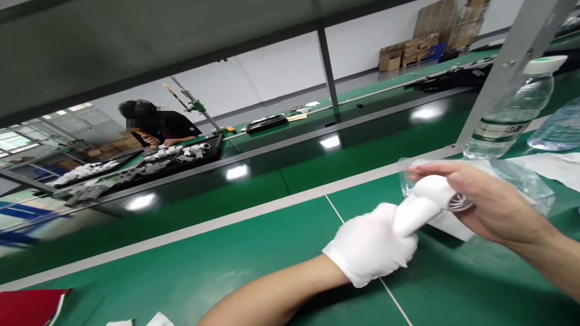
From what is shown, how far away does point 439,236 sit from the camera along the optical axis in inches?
9.18

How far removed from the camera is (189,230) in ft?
1.238

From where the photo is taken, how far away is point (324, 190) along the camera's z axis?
400mm

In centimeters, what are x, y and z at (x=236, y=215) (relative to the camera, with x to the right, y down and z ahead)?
(-13.0, 17.2, 38.8)

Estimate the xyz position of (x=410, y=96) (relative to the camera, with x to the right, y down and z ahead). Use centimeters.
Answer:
(75.0, -54.3, 98.4)

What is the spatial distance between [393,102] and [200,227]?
48.03 inches

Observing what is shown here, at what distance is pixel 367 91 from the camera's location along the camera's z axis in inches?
51.83

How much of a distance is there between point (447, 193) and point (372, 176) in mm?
242

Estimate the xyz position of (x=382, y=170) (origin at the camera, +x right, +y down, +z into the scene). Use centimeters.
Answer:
(24.5, 2.6, 40.6)

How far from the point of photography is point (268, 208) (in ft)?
1.255

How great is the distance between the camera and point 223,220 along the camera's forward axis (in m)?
0.385

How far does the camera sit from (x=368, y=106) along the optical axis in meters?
0.989

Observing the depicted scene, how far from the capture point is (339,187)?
0.393 m

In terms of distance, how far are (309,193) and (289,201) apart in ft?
0.196

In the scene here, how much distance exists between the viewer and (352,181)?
1.299 feet
